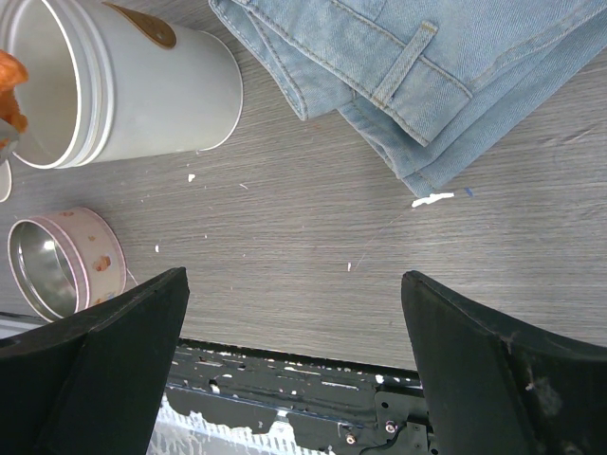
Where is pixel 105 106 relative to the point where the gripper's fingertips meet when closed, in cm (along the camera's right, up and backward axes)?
(-11.1, 9.2, -6.8)

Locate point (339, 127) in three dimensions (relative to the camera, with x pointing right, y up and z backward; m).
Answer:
(0.032, 0.083, -0.298)

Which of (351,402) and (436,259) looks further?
(351,402)

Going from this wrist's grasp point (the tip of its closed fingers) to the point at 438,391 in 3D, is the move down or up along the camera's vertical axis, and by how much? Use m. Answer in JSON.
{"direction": "down", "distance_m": 0.030}

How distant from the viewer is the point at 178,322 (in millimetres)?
140

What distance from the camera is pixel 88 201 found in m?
0.47

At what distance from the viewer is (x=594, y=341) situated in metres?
0.26

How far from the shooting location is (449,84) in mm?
225

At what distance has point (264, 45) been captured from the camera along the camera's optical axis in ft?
0.92

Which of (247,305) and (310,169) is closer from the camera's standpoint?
(310,169)

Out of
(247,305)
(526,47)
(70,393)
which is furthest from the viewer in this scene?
(247,305)

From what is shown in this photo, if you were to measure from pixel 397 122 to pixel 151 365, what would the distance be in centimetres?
20.8

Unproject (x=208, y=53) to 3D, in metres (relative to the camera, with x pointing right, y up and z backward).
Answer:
(-0.072, 0.143, -0.297)

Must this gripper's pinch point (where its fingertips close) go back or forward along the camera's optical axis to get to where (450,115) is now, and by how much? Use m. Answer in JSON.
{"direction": "forward", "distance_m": 0.083}

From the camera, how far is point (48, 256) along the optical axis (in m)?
0.50

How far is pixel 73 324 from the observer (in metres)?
0.09

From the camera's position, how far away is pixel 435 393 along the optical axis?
0.11 metres

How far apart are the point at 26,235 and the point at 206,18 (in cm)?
35.2

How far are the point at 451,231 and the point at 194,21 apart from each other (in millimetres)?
286

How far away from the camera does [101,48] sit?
0.688 feet

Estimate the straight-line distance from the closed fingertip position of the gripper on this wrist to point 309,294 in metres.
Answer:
0.21

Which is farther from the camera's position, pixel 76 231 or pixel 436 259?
pixel 76 231

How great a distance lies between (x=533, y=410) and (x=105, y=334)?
90mm

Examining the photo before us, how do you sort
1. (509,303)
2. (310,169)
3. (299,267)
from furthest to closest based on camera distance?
(299,267) → (310,169) → (509,303)

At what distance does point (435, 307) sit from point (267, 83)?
0.26 meters

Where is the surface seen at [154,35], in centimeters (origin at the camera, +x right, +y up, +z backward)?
(-9.8, 13.4, -25.1)

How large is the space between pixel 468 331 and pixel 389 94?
199 millimetres
